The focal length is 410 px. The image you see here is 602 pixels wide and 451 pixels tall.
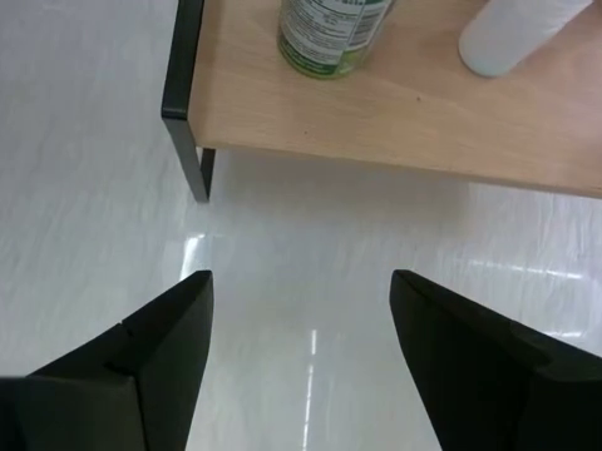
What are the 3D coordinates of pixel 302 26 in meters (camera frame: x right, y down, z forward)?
(0.001, -0.086, 0.175)

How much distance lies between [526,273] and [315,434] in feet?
0.751

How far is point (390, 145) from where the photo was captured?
21.0 cm

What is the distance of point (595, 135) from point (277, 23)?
181 millimetres

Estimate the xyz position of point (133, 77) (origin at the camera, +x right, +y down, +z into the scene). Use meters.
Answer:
(-0.147, -0.131, 0.346)

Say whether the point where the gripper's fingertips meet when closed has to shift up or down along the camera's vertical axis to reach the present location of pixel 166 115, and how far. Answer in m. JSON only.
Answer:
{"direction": "up", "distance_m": 0.063}

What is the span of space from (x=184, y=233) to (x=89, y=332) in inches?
4.24

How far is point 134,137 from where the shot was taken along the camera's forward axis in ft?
1.112

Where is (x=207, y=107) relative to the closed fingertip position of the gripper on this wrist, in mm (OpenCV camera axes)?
(-49, -76, 88)

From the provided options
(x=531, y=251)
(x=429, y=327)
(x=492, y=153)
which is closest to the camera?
(x=429, y=327)

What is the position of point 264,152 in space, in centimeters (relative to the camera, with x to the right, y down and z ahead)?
(-1.9, -3.7, 20.3)

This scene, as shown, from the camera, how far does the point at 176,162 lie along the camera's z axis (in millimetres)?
341

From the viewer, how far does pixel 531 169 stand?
0.719ft

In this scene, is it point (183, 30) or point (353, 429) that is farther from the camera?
point (353, 429)

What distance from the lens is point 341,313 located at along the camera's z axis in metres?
0.343

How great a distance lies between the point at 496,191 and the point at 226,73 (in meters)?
0.281

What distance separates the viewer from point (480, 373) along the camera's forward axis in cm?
7.1

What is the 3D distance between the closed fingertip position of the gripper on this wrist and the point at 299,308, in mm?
234

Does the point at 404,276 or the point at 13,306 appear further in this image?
the point at 13,306

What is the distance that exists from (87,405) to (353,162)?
179 mm

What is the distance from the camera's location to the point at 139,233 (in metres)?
0.328

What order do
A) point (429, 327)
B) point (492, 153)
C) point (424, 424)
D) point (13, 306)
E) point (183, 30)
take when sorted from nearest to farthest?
point (429, 327) < point (183, 30) < point (492, 153) < point (13, 306) < point (424, 424)

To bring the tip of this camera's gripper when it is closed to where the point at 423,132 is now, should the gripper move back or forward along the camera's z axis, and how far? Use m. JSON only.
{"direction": "forward", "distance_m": 0.104}

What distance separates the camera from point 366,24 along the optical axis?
6.59 inches

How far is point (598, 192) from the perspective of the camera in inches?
8.80

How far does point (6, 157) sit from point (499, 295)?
436mm

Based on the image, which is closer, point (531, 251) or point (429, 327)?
point (429, 327)
